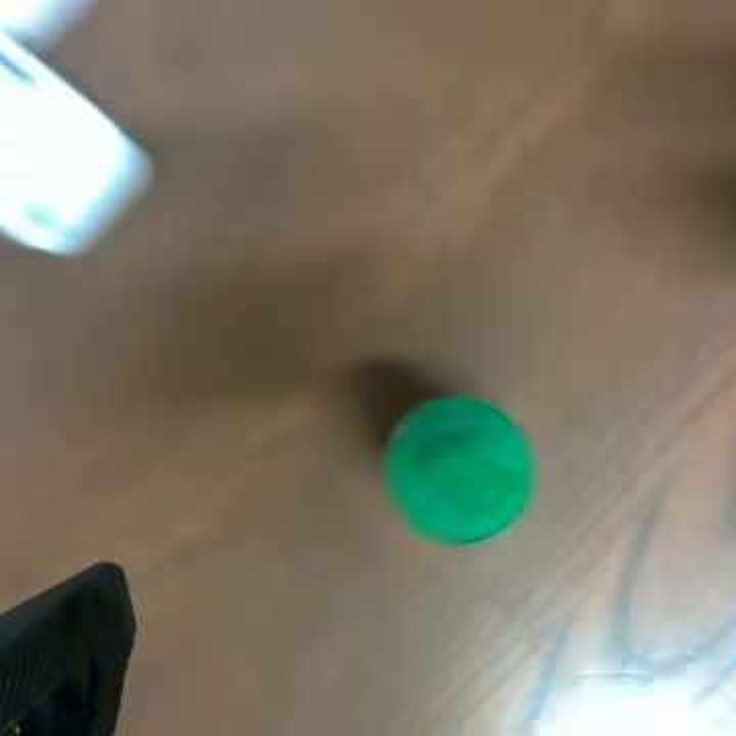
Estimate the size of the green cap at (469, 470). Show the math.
Actual span ≈ 6.7 cm
Edges: (385, 470), (534, 470)
Span in pixels = 534 − 385 = 149 px
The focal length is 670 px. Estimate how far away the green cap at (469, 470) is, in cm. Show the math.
Depth = focal length × actual span ÷ span in pixels = 670 × 6.7 ÷ 149 = 30.1 cm
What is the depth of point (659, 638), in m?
0.347
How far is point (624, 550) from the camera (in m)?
0.358
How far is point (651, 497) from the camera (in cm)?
36.3
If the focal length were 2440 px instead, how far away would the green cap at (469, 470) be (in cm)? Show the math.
Depth = focal length × actual span ÷ span in pixels = 2440 × 6.7 ÷ 149 = 109.7 cm
